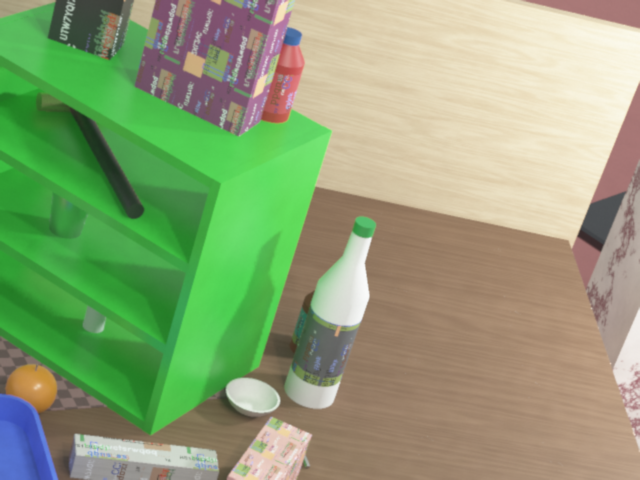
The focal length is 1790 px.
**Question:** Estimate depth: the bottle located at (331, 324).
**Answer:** Around 2.55 meters.

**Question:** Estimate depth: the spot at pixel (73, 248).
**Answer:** Around 2.54 meters.

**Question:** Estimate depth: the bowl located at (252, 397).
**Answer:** Around 2.59 meters.

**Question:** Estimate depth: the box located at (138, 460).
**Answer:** Around 2.34 meters.

